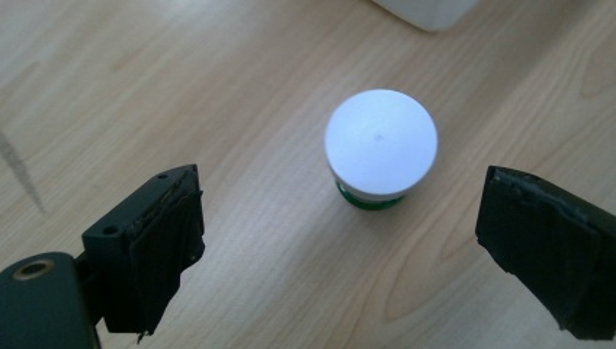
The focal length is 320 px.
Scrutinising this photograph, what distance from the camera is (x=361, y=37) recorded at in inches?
7.24

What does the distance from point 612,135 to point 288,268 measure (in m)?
0.169

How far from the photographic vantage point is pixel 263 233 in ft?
0.547

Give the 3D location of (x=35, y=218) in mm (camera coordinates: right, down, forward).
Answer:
(-167, 27, 192)

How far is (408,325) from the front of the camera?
145mm

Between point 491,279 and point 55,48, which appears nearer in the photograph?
point 491,279

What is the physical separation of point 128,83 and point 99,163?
0.179 feet

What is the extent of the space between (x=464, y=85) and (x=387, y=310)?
122mm

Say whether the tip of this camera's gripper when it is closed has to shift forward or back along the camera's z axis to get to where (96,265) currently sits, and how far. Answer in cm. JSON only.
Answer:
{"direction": "back", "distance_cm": 5.0}

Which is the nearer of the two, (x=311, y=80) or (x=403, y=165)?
(x=403, y=165)

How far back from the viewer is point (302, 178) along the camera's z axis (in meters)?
0.170

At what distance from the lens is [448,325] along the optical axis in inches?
5.61

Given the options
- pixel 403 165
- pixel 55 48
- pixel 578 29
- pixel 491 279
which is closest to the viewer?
pixel 403 165

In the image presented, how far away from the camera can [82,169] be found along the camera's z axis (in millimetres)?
194

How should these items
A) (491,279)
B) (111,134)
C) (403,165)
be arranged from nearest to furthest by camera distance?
(403,165) < (491,279) < (111,134)

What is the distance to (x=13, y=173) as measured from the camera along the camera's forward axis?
0.663 ft

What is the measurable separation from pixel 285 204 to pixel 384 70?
0.093 metres

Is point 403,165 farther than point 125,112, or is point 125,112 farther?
point 125,112

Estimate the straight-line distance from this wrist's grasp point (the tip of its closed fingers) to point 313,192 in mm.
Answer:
54

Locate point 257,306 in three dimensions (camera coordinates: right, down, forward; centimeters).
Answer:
(-2.5, 6.6, 15.8)

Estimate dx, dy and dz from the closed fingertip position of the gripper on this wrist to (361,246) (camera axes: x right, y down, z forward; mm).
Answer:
(17, 28, 43)

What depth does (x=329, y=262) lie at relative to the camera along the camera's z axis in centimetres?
15.8

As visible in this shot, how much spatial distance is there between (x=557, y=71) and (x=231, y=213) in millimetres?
185

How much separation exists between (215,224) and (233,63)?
0.323ft

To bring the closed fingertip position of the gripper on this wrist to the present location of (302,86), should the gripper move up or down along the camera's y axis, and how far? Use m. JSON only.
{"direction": "up", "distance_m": 0.058}

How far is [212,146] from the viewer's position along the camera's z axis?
7.22 inches

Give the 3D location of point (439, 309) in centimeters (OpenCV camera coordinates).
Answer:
(6.0, 6.2, 14.4)
